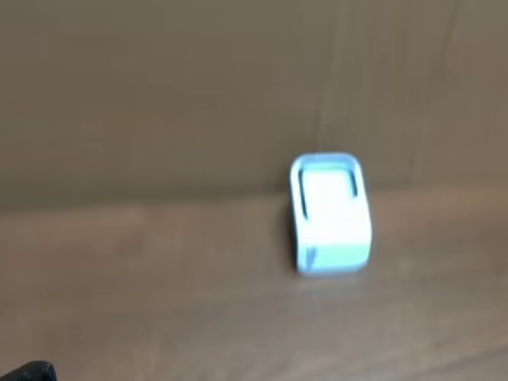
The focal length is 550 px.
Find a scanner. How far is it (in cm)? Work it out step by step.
Pixel: (329, 210)
Endpoints: (326, 152), (335, 274)
Span in pixels = √((335 - 326)² + (274 - 152)²) = 122 px
Real span ≈ 15.2 cm
Depth = focal length × real span / span in pixels = 550 × 15.2 / 122 = 68.5 cm
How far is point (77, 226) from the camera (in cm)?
69.2
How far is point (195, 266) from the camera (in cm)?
66.9
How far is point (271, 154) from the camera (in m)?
0.734
